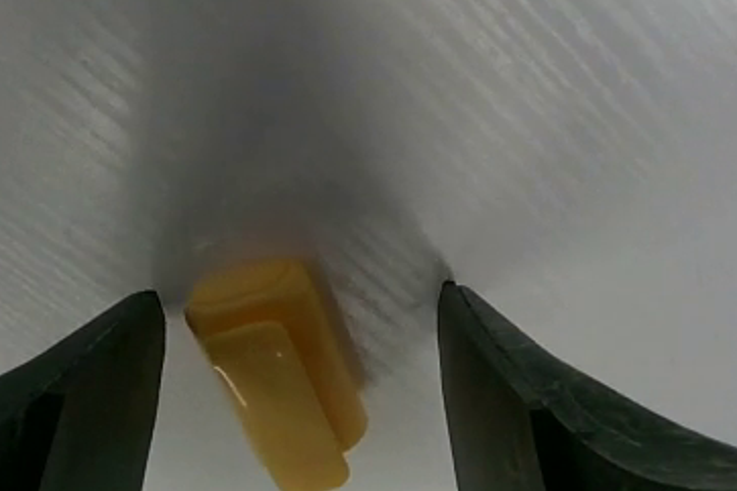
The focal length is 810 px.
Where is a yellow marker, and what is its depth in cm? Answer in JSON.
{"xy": [263, 324], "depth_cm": 14.2}
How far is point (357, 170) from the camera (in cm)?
14.1
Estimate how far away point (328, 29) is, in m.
0.129
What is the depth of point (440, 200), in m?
0.144
